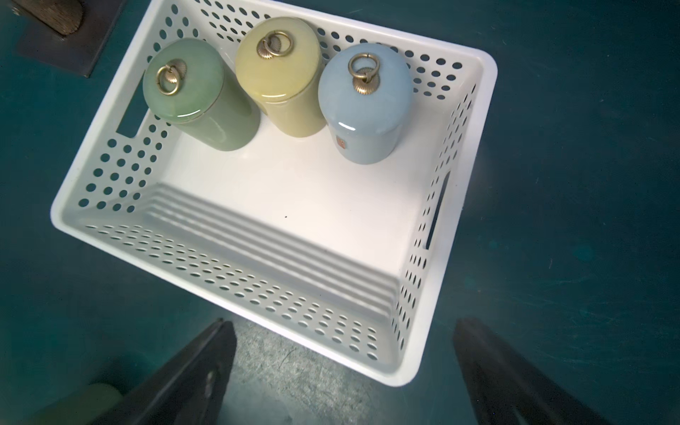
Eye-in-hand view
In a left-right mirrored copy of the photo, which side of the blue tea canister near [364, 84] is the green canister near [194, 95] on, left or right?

right

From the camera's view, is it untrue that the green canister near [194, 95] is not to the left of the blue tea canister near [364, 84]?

yes

